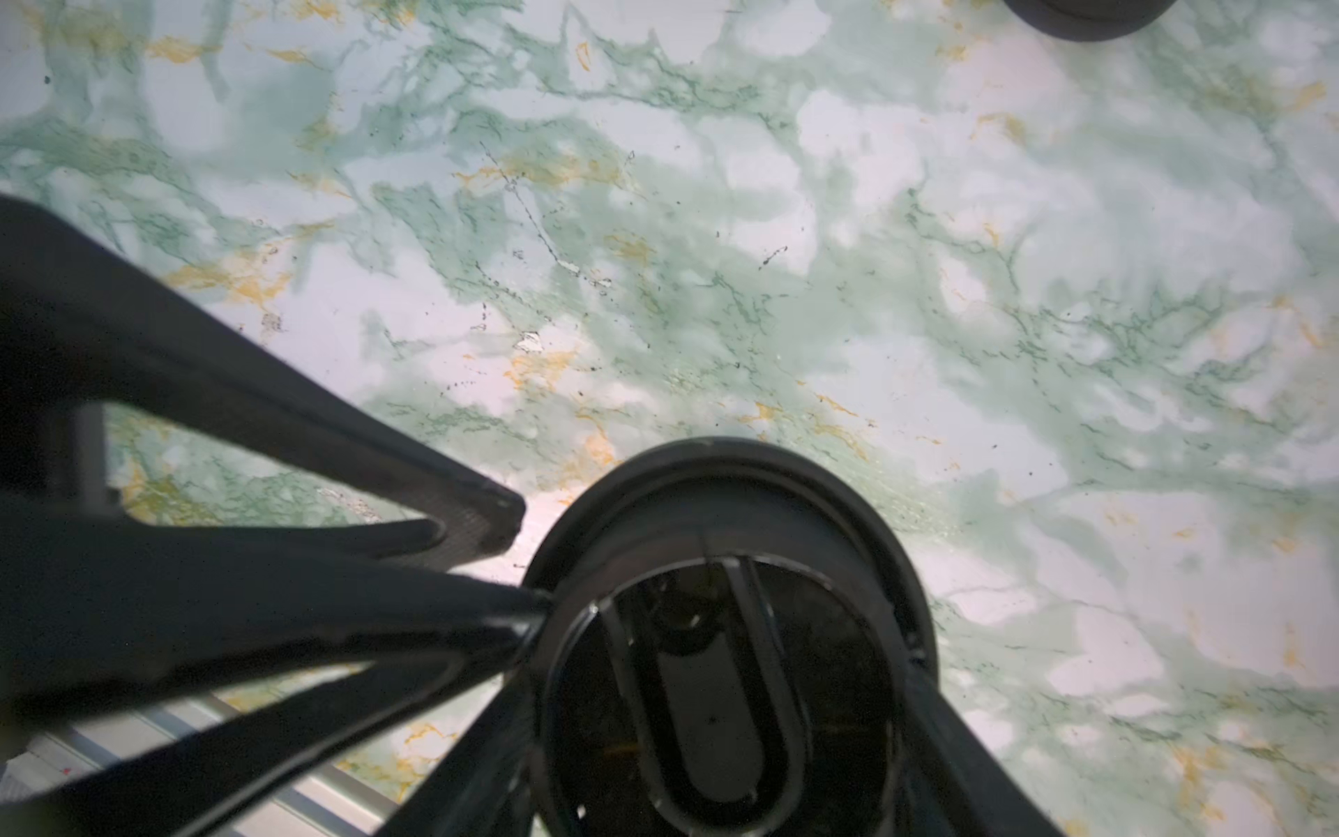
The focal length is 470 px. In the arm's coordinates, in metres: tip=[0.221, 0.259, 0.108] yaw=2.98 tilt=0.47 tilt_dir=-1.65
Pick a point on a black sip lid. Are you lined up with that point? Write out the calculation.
Black sip lid: pixel (724, 522)
Where the gripper would land: (701, 671)
Error right in the image ≈ 0.005 m
Error up in the image ≈ 0.031 m
Image right, in the arm's axes = (cos(yaw), sin(yaw)) = (cos(2.98), sin(2.98)) = (-0.987, 0.161)
Image up, in the arm's axes = (-sin(yaw), cos(yaw)) = (-0.161, -0.987)
Move = error right × image right + error up × image up = 0.005 × (-0.987, 0.161) + 0.031 × (-0.161, -0.987) = (-0.010, -0.030) m
New position = tip + move = (0.221, 0.259) + (-0.010, -0.030) = (0.211, 0.229) m
Length of the move = √((-0.010)² + (-0.030)²) = 0.032 m
Lined up (within 0.02 m)? 0.032 ≥ 0.02, so no
